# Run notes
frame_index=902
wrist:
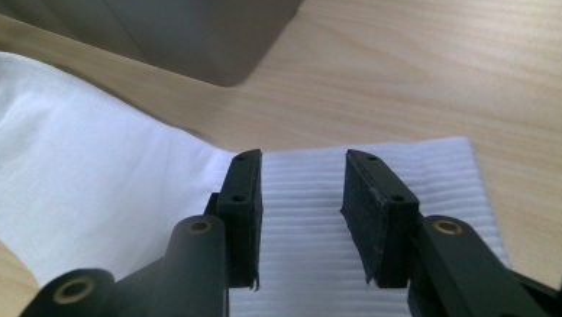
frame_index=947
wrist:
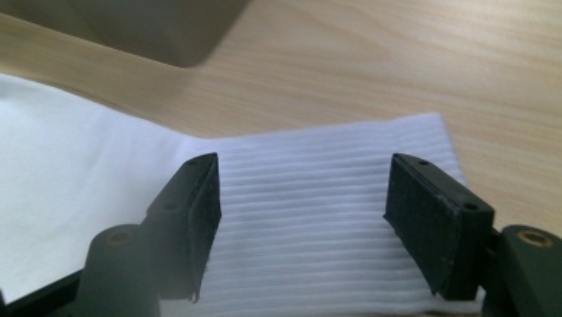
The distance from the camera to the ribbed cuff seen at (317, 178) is one hundred twenty-four millimetres.
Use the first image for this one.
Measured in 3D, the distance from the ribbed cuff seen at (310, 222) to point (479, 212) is sixty-two millimetres.
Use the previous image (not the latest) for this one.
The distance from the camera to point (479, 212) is one hundred sixteen millimetres.
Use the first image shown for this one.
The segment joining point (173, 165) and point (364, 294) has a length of ninety-six millimetres.
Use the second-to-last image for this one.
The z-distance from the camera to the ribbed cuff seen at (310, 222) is one hundred twenty-three millimetres.
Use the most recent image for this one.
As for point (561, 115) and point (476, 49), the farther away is point (476, 49).
